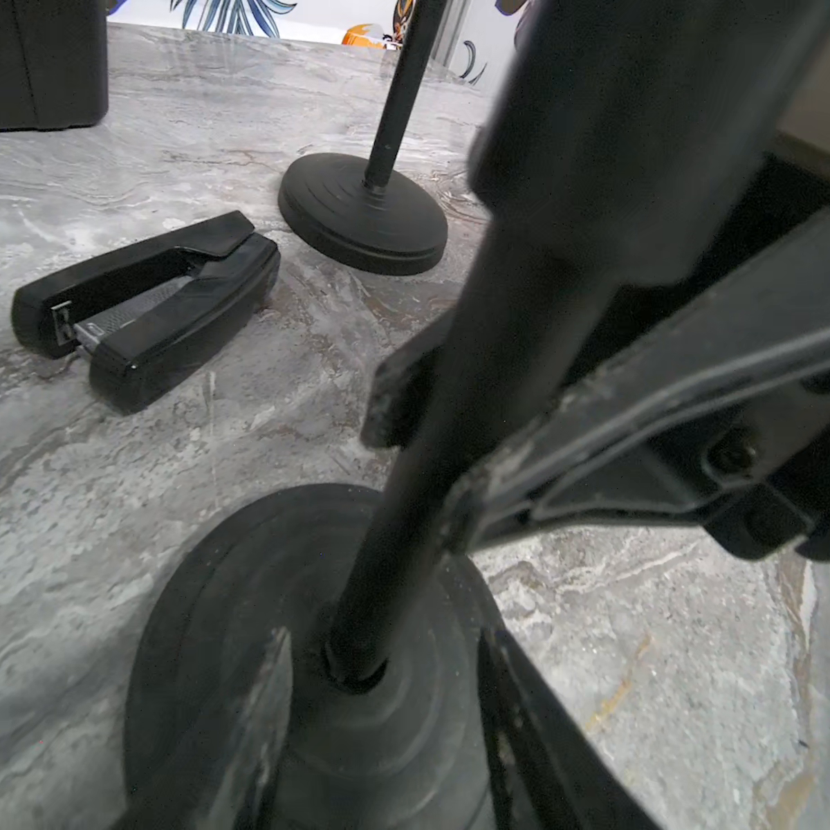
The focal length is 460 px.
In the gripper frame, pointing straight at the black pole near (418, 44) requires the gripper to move up.
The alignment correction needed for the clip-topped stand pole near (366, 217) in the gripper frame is 1.3 centimetres left and 4.9 centimetres up.
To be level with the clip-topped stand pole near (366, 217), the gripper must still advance 23.8 centimetres.
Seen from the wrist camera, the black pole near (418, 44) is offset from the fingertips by 1.7 centimetres right.
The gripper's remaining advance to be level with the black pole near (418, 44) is 24.3 centimetres.
